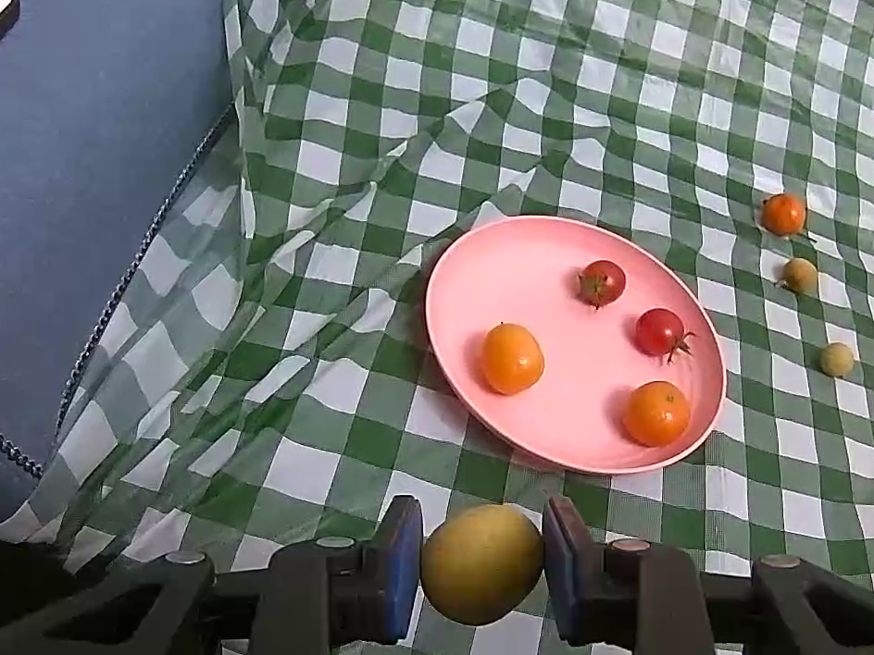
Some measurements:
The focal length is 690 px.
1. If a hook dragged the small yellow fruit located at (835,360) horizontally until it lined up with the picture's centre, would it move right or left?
Left.
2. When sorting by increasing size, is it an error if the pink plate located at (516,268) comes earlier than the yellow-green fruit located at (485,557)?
Yes.
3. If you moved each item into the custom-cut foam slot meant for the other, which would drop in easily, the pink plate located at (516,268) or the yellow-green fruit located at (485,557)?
The yellow-green fruit.
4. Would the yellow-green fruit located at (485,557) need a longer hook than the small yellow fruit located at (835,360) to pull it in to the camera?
No.
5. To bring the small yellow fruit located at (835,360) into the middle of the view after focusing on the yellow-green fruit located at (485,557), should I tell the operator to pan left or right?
Right.
